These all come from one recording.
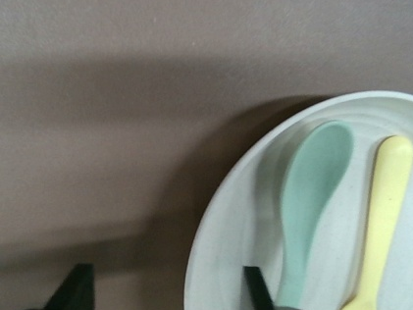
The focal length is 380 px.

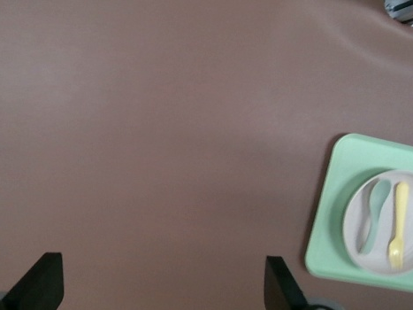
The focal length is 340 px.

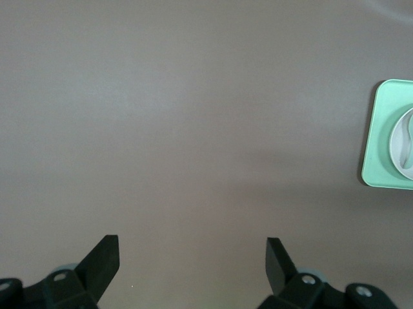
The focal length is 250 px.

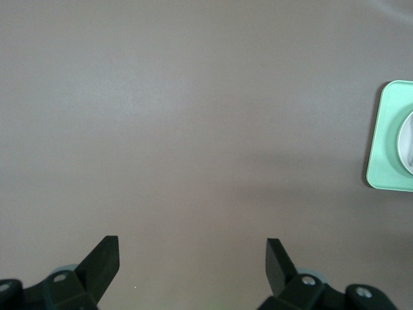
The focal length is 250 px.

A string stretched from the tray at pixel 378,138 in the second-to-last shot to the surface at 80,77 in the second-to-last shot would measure 74 cm.
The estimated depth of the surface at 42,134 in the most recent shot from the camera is 61 cm.
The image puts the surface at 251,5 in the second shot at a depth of 57 cm.
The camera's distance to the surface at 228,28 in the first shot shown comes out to 18 cm.
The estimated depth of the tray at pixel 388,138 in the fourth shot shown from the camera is 61 cm.
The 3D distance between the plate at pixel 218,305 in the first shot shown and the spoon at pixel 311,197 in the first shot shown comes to 8 cm.
